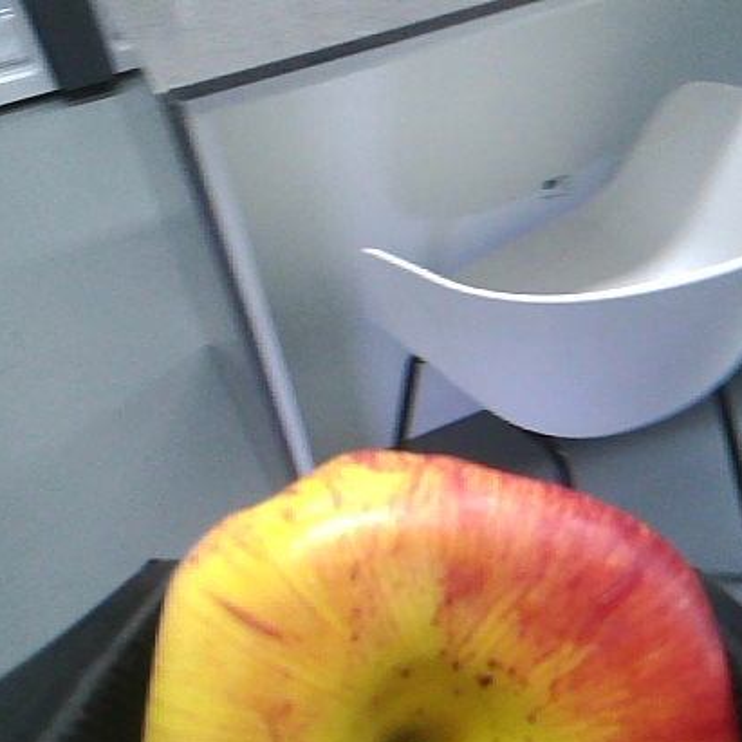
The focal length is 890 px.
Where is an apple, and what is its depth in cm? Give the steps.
Position in the image: (441, 667)
Edge pixels: (156, 658), (726, 658)
Span in pixels = 726 - 156 = 570 px
Actual span: about 6.1 cm
Depth = focal length * actual span / span in pixels = 890 * 6.1 / 570 = 9.5 cm
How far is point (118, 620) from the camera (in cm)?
10.2
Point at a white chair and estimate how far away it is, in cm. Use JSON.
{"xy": [630, 307], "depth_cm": 82.2}
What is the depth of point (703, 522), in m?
1.538
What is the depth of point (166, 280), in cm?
210.1
